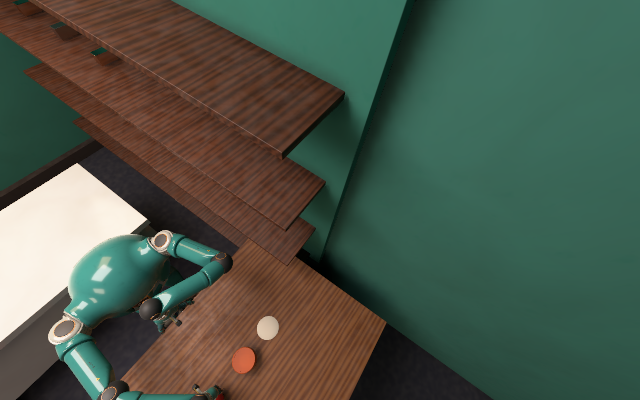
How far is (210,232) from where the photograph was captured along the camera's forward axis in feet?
7.722

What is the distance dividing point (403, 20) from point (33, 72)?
2495mm

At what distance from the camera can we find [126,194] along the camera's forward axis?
2.457m

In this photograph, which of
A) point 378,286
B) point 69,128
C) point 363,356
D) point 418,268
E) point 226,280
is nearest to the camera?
point 418,268

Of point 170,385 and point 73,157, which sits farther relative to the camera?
point 73,157

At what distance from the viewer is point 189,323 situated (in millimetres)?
1312

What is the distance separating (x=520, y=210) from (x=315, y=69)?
0.637m

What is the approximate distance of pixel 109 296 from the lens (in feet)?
3.462

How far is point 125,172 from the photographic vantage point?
257.3cm

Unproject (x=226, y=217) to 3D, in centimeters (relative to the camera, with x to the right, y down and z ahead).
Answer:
(-49.3, 9.2, 134.6)

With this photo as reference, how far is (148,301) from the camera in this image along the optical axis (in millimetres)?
893

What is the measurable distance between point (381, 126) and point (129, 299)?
125.2 centimetres

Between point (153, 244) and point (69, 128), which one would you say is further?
point (69, 128)

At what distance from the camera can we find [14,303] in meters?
1.297

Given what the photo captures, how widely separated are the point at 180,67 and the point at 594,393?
192.5cm

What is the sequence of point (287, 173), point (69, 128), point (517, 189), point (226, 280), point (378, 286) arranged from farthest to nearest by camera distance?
point (69, 128)
point (378, 286)
point (226, 280)
point (287, 173)
point (517, 189)

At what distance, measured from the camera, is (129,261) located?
111.3 cm

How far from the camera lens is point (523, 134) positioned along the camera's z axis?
0.530 metres

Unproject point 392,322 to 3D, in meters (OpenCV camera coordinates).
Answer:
(0.575, 0.972, 2.023)

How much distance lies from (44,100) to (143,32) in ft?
8.083

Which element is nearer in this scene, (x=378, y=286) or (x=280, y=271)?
(x=280, y=271)

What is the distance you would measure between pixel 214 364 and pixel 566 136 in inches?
60.70

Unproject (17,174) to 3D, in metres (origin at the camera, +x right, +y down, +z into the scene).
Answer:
(-2.732, -0.230, 2.303)
